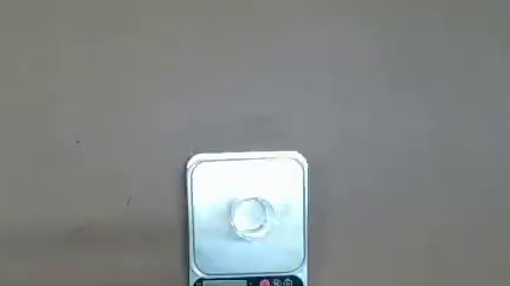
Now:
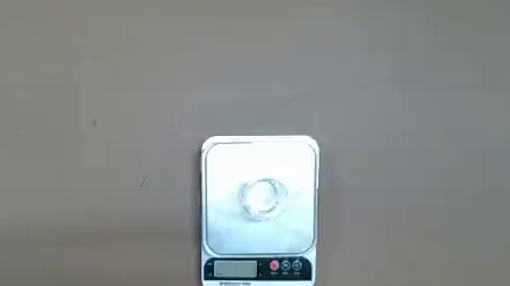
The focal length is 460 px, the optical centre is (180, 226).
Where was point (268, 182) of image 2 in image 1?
[255, 201]
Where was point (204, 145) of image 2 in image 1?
[189, 163]
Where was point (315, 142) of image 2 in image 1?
[303, 158]
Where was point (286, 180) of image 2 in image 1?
[274, 198]
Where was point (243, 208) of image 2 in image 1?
[230, 227]
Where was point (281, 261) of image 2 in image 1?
[271, 280]
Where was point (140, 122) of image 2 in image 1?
[124, 140]
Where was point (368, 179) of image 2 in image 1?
[359, 193]
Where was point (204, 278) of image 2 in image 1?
out of view
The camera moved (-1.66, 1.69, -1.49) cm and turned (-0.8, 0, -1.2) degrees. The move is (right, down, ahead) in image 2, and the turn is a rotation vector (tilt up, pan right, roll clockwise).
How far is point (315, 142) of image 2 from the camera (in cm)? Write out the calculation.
In image 1: (303, 158)
Lens distortion: small
Corrected for the turn = (303, 158) rotated by (0.8, 0, 1.2) degrees = (305, 154)
Shift in y = 154 - 142 = 12 px
Pixels from centre = 154 - 226 = -72 px
Depth = (focal length * move down - pixels from centre * move ahead) / shift = (460 * 1.69 - (-72) * (-1.49)) / 12 = (777.4 - 107.28) / 12 = 670.12 / 12 = 55.8 cm
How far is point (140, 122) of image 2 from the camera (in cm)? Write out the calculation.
In image 1: (124, 140)
Lens distortion: small
Corrected for the turn = (124, 140) rotated by (0.8, 0, 1.2) degrees = (126, 132)
Shift in x = 126 - 140 = -14 px
Pixels from centre = 126 - 180 = -54 px
Depth = (focal length * move right - pixels from centre * move ahead) / shift = (460 * (-1.66) - (-54) * (-1.49)) / (-14) = (-763.6 - 80.46) / (-14) = -844.06 / (-14) = 60.3 cm
